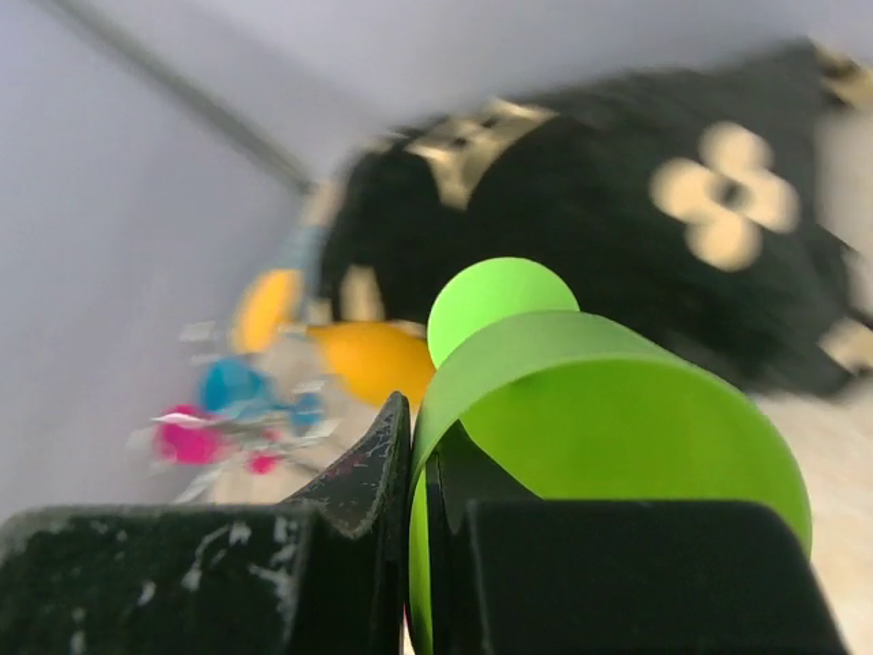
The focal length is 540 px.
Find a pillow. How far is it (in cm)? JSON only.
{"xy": [659, 187], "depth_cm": 43.7}
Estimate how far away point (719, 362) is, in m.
0.461
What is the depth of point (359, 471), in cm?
9.0
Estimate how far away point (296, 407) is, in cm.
86.2
